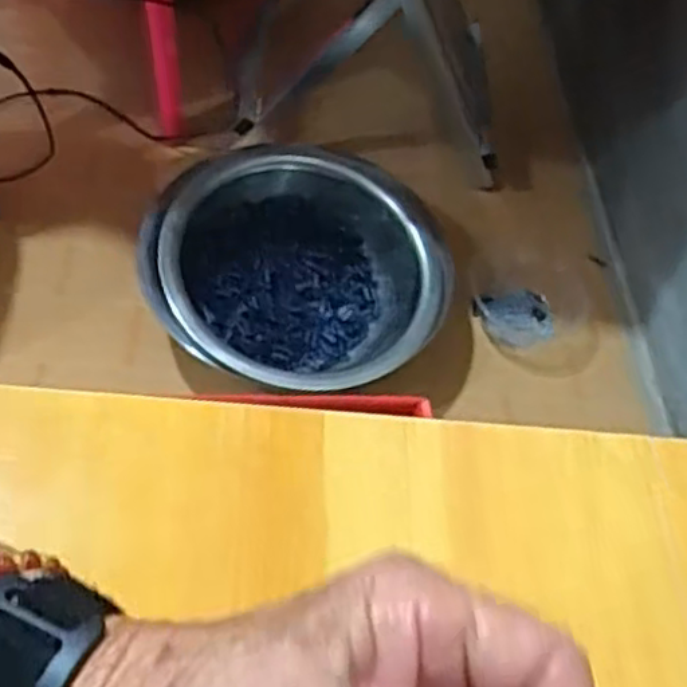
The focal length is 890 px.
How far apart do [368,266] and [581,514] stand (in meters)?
0.656

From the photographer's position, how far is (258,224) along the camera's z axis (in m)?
0.957

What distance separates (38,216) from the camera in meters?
1.068

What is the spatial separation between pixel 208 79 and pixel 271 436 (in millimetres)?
926

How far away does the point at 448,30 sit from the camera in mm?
1207

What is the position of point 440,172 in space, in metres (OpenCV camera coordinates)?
(0.135, -0.242, 1.227)

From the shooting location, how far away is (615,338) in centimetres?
107.9

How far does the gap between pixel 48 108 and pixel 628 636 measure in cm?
106.8

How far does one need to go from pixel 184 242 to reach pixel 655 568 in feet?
2.137

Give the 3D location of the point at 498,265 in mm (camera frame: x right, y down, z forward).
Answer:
(185, -98, 1072)

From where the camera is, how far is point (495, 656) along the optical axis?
237mm

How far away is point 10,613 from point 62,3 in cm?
115.0

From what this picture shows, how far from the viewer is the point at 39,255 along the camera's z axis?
3.508 ft

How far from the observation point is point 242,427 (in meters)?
0.375

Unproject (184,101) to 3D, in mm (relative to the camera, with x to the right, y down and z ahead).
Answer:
(-223, -340, 1204)

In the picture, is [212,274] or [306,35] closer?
[212,274]

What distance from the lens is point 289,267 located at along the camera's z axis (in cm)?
97.5

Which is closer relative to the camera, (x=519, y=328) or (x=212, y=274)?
(x=212, y=274)

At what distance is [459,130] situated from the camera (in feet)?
4.337

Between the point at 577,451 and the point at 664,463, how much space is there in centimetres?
3.8
